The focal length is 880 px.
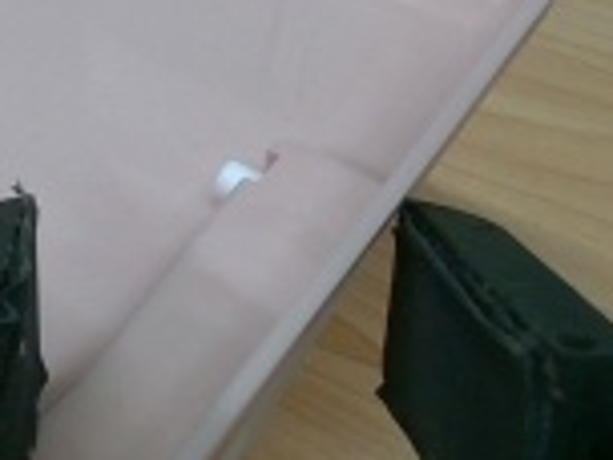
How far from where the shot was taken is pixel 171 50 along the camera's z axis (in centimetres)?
16.1

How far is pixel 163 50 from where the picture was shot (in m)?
0.161

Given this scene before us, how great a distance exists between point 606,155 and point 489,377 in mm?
162

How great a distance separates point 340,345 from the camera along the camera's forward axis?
0.206 m

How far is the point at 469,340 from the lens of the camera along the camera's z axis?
84 millimetres

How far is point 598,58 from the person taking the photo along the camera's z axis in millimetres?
245

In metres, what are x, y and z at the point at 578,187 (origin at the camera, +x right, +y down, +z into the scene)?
(0.064, -0.010, 0.226)

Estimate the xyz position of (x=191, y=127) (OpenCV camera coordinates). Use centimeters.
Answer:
(-2.0, -1.8, 15.0)

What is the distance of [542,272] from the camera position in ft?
0.288

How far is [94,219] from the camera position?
0.450 ft

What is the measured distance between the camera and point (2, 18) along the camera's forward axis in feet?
0.546

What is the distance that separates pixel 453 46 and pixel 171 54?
5.1 cm

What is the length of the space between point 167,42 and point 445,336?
9.5 centimetres

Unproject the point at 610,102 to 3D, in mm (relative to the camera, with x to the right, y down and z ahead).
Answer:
(75, -32, 237)

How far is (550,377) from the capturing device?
0.244ft
